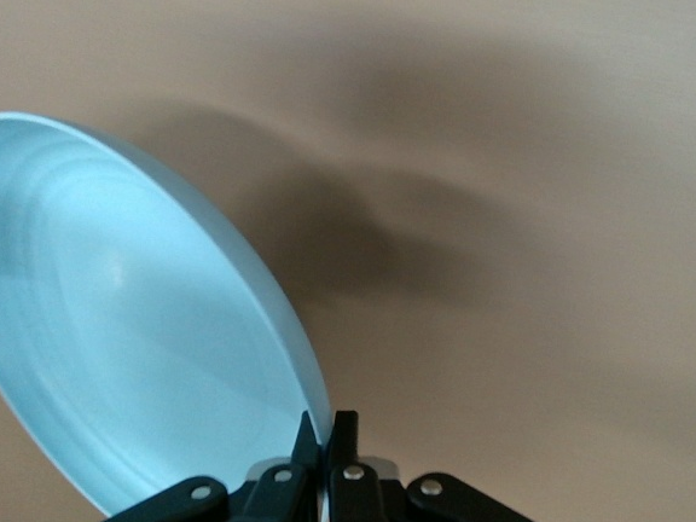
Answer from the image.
1. Estimate the distance between the camera and the spot at column 285, row 93. A rough figure will do.
9 in
2. What is the Euclidean distance between the spot at column 285, row 93 and the spot at column 381, row 407? A rough figure will do.
7 in
3. what is distance of the spot at column 42, row 297 to the camera
A rough figure will do.
7 in
4. Depth of the spot at column 610, row 497 from the viewer? A rough figure will do.
10 in
5. Depth to the spot at column 319, row 236, please. A rough figure will do.
10 in
6. Range to the spot at column 157, row 514? A rough figure will do.
4 in
